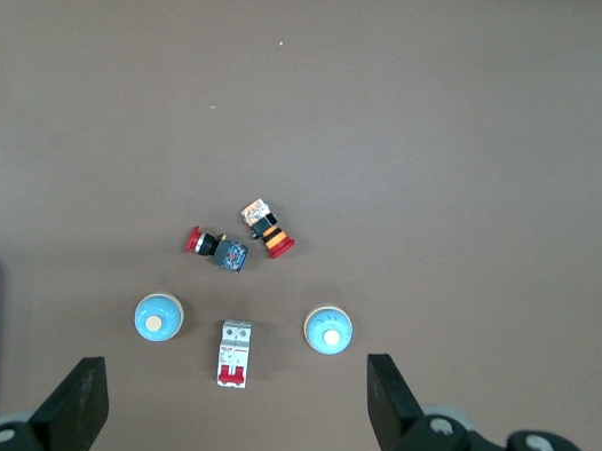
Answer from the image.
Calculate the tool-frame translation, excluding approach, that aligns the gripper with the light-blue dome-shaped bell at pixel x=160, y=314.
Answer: left by 12.0cm, down by 13.0cm
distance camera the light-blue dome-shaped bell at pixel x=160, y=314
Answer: roughly 56.6cm
